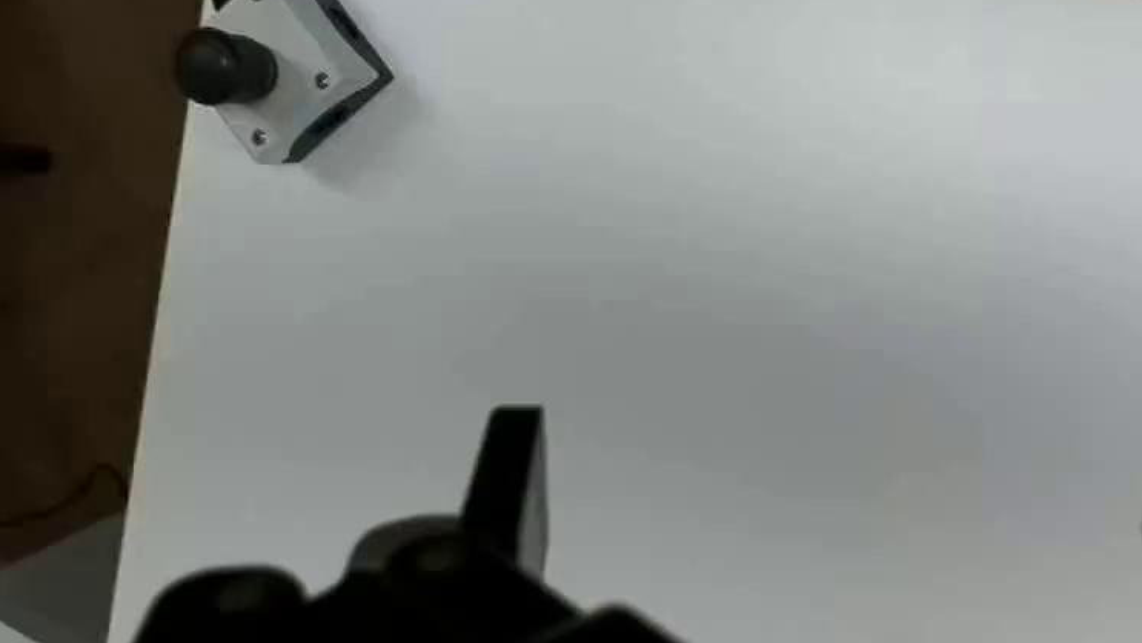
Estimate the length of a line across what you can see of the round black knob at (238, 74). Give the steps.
True size ~ 4.7 cm
Endpoints: (176, 57), (273, 84)
Apparent size = sqrt((273 - 176)**2 + (84 - 57)**2) = 101 px
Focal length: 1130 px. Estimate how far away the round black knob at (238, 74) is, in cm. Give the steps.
Distance from the camera = focal length * true size / apparent size = 1130 * 4.7 / 101 = 52.6 cm
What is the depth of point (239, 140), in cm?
60.0
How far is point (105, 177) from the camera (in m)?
1.51
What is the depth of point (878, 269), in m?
0.60
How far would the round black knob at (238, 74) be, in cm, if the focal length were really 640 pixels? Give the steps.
Distance from the camera = focal length * true size / apparent size = 640 * 4.7 / 101 = 29.8 cm
